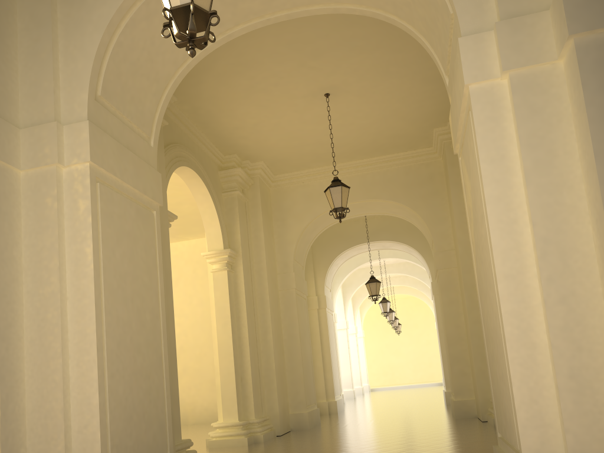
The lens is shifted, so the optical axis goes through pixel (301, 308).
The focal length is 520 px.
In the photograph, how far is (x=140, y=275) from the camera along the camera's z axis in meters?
5.80

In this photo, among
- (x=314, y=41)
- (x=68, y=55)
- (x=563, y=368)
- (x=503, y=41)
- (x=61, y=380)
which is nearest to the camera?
(x=563, y=368)

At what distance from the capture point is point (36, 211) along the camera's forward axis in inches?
199

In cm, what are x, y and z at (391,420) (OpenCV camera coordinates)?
(228, 284, 1308)

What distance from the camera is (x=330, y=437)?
10835mm

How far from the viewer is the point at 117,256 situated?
5.37m

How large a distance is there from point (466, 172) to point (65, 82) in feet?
13.6

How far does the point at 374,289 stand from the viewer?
51.2 ft

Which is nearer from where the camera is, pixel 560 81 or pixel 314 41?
pixel 560 81

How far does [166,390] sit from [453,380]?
807cm

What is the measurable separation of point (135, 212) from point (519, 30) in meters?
4.18

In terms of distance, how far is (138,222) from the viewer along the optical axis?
589 cm

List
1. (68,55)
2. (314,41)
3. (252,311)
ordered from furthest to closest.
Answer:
(252,311)
(314,41)
(68,55)

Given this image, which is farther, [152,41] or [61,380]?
[152,41]

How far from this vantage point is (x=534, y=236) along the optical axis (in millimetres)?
3985

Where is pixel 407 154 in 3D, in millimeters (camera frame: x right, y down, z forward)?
(2637, -3837, 12863)

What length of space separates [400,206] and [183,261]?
9.10 m

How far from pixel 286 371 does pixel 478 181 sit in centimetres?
931

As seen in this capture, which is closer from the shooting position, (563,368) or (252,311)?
(563,368)

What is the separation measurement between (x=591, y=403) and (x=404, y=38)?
691 cm

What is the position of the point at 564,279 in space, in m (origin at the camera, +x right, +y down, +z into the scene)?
(1.98, -0.22, 3.90)

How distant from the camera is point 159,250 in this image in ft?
20.7

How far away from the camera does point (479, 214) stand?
4.63m
